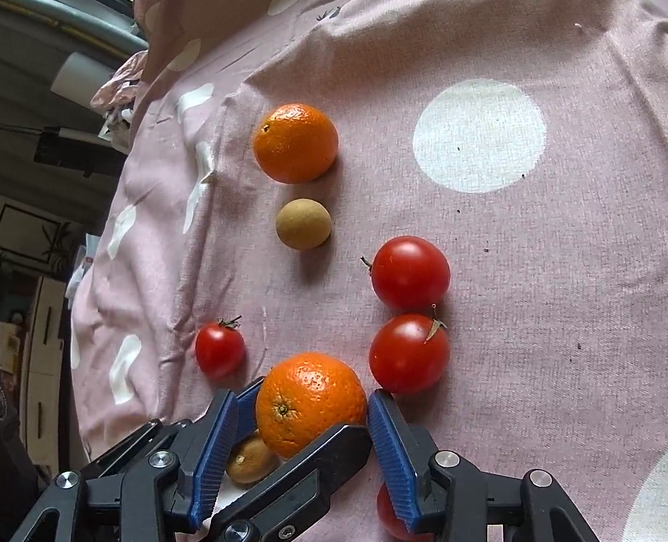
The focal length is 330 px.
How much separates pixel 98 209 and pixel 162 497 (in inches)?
91.19

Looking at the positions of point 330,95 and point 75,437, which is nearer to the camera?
point 330,95

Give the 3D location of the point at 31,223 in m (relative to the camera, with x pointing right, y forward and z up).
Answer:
(-2.003, 1.523, 0.407)

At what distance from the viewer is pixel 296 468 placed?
3.11 inches

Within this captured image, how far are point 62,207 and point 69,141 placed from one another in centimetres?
105.6

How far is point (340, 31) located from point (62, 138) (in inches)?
50.82

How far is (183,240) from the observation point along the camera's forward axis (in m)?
0.216

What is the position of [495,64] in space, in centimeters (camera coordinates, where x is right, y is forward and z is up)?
(8.7, 13.7, 11.3)

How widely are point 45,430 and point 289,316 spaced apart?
6.688 feet

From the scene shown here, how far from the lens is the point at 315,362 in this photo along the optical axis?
0.382 feet

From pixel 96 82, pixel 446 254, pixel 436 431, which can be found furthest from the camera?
pixel 96 82

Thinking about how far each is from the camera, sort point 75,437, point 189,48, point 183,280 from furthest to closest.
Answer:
point 75,437 > point 189,48 > point 183,280

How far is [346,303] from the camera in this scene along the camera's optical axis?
5.91 inches

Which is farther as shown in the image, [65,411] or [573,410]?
[65,411]

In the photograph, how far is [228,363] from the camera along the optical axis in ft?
0.525

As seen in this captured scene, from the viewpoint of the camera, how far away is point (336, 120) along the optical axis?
19.1cm

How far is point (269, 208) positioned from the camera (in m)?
0.203

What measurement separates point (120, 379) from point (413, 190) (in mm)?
282

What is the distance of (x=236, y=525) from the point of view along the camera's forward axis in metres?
0.062

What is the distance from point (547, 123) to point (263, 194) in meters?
0.168

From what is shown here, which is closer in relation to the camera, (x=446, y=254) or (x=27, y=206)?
(x=446, y=254)

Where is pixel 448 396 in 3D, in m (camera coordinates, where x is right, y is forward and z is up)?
(0.043, 0.111, -0.045)

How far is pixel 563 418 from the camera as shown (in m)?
0.084
